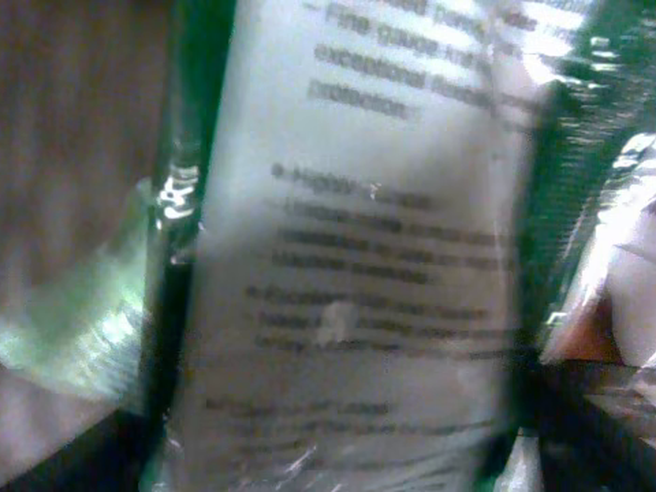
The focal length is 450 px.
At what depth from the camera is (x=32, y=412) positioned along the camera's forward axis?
0.130 meters

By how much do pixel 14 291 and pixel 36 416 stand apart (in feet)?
0.122

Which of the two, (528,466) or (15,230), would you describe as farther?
(15,230)

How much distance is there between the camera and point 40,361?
0.127 metres

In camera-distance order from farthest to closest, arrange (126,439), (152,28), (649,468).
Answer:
(152,28) > (126,439) > (649,468)

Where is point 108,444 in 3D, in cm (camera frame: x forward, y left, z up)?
(7.4, 3.7, -3.3)

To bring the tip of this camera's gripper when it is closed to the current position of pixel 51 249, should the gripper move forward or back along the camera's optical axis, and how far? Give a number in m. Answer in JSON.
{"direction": "forward", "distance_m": 0.026}

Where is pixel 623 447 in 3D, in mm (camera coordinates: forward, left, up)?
(63, -43, -30)

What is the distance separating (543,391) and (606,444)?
0.72 inches

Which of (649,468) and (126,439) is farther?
(126,439)

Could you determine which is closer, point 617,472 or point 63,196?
point 617,472

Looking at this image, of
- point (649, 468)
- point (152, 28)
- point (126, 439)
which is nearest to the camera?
point (649, 468)

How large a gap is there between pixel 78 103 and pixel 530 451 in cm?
13.1

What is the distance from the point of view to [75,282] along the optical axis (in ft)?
0.401

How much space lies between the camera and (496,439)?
0.088 m

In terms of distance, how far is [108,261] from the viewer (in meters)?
0.120

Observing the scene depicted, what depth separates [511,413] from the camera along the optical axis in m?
0.089

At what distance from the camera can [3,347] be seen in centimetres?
12.7

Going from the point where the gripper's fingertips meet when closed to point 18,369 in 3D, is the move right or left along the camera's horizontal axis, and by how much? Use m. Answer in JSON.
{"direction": "left", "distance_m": 0.090}

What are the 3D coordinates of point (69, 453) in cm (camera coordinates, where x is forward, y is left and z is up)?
(6.6, 3.8, -3.1)

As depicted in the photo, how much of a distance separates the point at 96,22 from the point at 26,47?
20 mm

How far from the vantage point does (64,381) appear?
12.7cm

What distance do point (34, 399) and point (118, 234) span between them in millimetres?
57

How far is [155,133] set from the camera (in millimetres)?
114

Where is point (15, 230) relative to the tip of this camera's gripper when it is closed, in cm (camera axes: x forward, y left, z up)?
(2.6, 8.6, 3.8)

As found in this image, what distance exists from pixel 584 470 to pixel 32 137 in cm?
14.1

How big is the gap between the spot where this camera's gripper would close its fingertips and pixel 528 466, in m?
0.040
